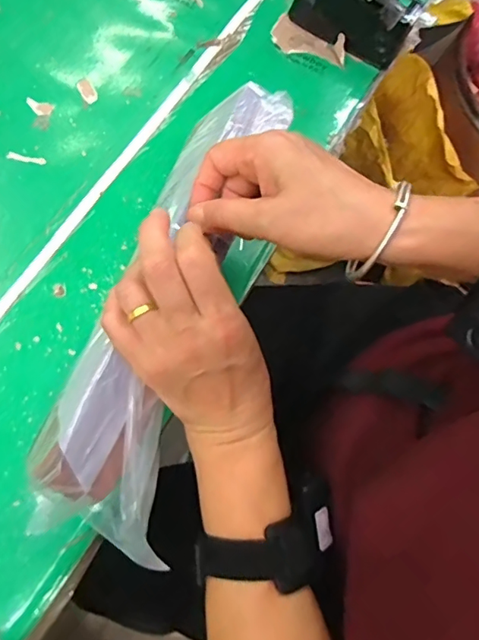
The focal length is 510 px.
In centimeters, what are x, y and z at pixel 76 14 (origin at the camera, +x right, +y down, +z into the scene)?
(-16.4, -30.9, 45.7)

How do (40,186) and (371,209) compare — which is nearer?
(371,209)

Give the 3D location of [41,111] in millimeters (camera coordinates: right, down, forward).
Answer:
(-183, -193, 425)

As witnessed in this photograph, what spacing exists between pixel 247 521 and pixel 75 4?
488 millimetres

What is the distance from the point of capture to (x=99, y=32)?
0.45 metres

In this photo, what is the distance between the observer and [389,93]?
0.78 metres

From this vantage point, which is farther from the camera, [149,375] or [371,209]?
[149,375]

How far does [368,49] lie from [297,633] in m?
0.48

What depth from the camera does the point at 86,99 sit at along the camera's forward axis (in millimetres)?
435

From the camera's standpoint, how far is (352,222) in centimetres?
27.8

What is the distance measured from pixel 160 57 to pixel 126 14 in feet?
0.20

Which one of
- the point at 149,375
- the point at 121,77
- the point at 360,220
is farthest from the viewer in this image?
the point at 121,77

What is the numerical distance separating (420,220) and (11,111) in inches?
14.21

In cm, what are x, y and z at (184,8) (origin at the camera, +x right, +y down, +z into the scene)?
(-5.5, -31.9, 47.7)

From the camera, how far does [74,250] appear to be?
1.329 feet

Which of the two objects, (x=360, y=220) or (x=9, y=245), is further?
(x=9, y=245)

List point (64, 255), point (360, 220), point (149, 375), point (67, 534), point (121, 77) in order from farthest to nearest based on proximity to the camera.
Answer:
1. point (121, 77)
2. point (64, 255)
3. point (67, 534)
4. point (149, 375)
5. point (360, 220)

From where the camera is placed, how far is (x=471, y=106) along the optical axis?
72.5cm

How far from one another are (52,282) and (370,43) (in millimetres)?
379

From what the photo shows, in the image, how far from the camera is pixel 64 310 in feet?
1.28

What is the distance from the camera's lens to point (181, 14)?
47.5 cm

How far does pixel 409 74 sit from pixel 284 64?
1.084 ft

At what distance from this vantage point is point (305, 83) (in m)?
0.48
